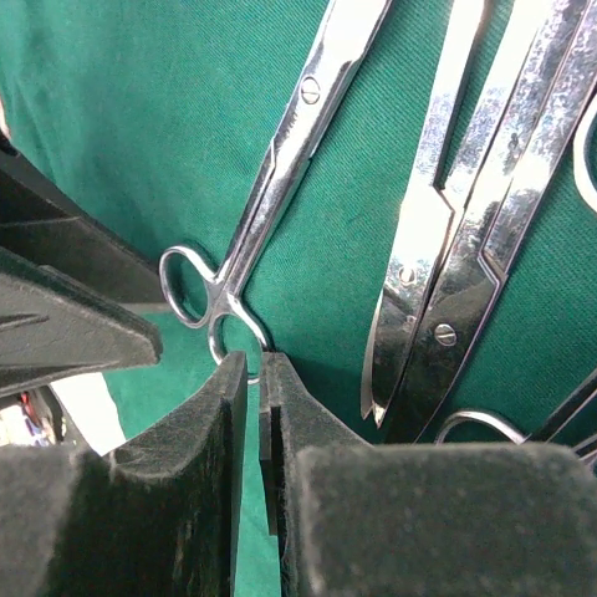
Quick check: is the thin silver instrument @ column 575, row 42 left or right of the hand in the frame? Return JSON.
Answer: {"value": "right"}
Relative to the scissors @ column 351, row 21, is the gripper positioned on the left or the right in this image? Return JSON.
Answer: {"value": "left"}
